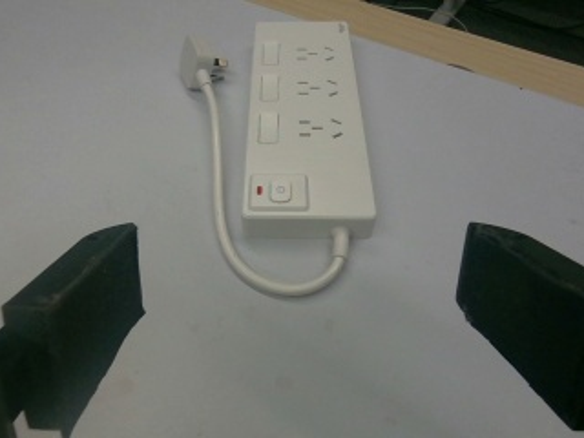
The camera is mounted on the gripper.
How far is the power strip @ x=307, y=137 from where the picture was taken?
~0.286 metres
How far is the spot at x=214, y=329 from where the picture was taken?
~0.234 metres
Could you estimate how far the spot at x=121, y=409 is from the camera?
~0.208 metres
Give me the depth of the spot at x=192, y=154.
~0.307 metres
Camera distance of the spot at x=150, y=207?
~0.279 metres
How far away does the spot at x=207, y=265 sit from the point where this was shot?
~0.256 metres
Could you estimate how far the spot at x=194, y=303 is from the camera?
~0.241 metres
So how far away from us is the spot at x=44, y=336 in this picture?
~0.060 metres
